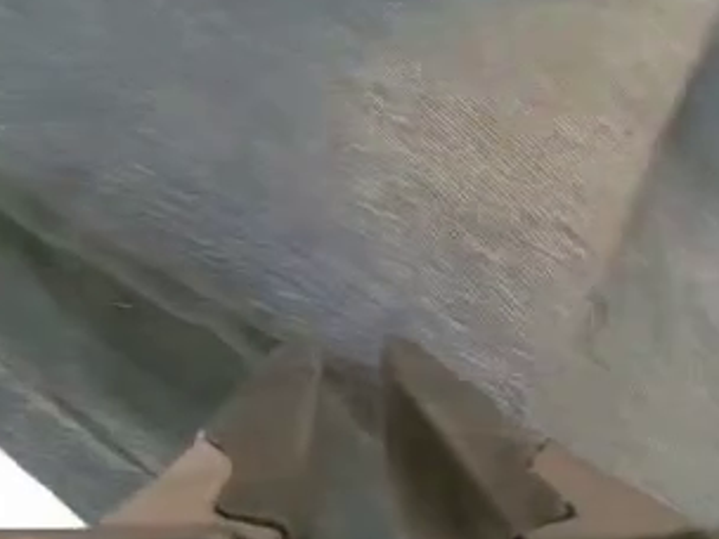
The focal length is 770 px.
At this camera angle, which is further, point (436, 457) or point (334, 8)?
point (334, 8)

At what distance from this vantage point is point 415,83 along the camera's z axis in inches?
7.13

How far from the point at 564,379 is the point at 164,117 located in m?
0.105

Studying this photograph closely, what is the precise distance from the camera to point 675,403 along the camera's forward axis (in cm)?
18.3

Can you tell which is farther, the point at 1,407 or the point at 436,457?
the point at 1,407

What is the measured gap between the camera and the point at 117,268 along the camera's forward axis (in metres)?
0.158

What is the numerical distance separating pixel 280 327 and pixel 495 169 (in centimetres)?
6.3

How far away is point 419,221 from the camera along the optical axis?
17.1cm

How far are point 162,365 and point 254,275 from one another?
0.027 metres

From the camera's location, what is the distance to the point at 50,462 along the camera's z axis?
0.150 m

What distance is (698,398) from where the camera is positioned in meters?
0.186

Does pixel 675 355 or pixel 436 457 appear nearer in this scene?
pixel 436 457

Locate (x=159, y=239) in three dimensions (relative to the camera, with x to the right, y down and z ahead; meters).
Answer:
(-0.042, -0.006, 0.157)

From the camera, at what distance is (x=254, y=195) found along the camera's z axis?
164 mm

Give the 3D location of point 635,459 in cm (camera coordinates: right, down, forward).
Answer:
(5.9, 4.1, 17.3)

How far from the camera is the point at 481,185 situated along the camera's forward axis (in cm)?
17.7

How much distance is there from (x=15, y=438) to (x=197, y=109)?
3.13 inches

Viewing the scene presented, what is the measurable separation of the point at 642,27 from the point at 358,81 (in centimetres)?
8.0

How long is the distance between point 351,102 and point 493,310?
5.6 cm

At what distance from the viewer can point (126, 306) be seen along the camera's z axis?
15.9 cm

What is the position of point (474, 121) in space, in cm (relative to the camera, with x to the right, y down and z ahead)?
(2.6, -3.5, 18.2)
